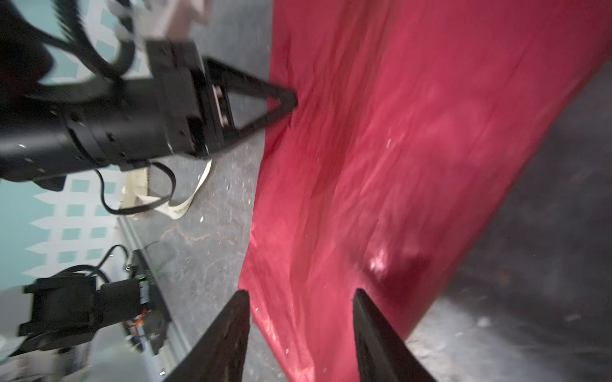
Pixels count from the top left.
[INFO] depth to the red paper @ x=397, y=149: 5.6 in
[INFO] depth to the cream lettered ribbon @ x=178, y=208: 12.6 in
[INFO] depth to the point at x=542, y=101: 4.0 in
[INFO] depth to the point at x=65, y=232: 20.8 in
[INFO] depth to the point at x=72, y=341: 11.4 in
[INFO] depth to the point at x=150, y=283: 15.0 in
